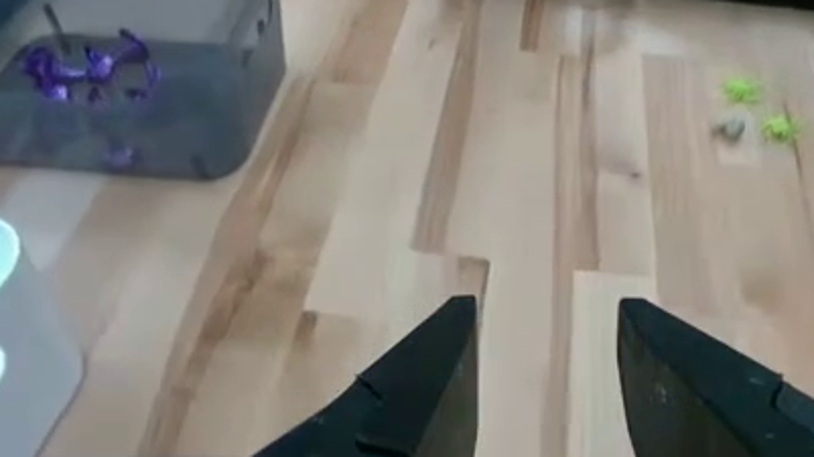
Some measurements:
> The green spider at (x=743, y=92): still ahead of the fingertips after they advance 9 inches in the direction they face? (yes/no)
Yes
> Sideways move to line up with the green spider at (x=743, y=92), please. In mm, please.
Right: 160 millimetres
